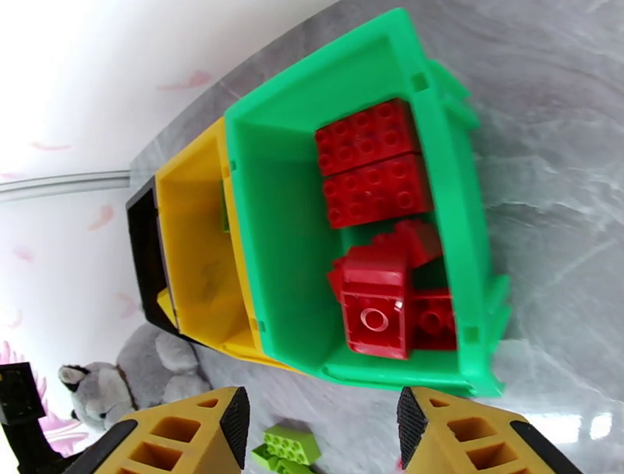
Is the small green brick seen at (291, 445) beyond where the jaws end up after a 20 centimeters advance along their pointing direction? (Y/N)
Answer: N
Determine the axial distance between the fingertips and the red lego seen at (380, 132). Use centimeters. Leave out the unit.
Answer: 12.6
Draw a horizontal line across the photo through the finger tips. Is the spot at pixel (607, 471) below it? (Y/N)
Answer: Y
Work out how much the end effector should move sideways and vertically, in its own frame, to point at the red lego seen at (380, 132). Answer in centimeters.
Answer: right: 3.1 / up: 5.7
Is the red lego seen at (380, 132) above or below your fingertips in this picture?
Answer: above
